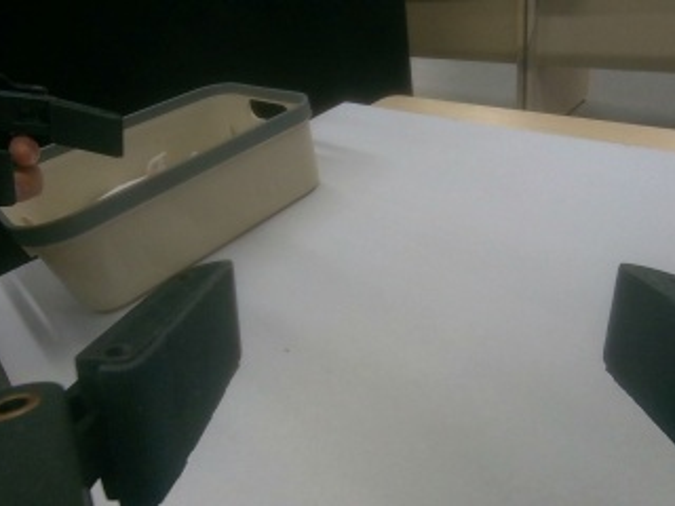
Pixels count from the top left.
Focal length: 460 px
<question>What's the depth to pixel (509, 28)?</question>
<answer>That's 1606 mm.</answer>
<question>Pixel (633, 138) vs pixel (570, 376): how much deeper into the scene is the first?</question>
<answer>228 mm farther.</answer>
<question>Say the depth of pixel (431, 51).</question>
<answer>Around 1884 mm.</answer>
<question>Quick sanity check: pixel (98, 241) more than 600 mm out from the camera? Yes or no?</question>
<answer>no</answer>
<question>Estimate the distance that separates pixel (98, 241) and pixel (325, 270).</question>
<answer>Somewhere around 165 mm.</answer>
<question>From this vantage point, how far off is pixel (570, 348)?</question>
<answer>254 mm from the camera.</answer>
